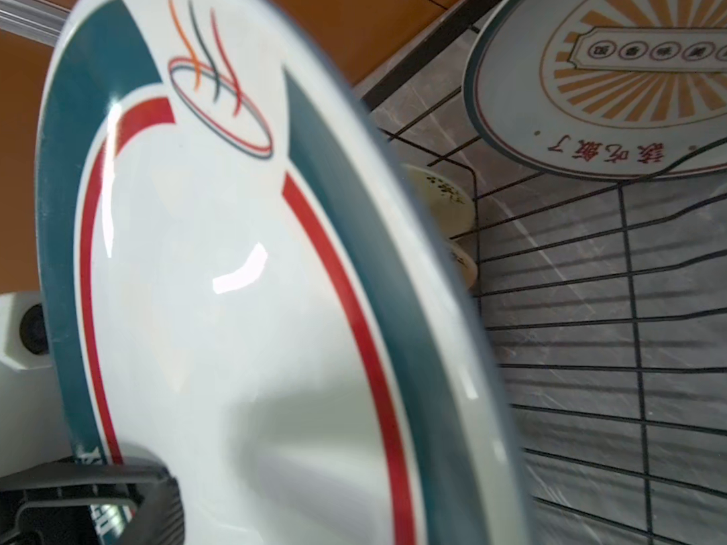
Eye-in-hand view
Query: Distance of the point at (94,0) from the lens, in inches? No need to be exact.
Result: 3 in
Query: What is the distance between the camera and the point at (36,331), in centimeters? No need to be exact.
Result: 19 cm
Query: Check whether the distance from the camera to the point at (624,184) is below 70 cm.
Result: yes
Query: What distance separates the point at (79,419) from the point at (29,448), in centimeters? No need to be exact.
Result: 5 cm
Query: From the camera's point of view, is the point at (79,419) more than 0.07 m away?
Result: yes
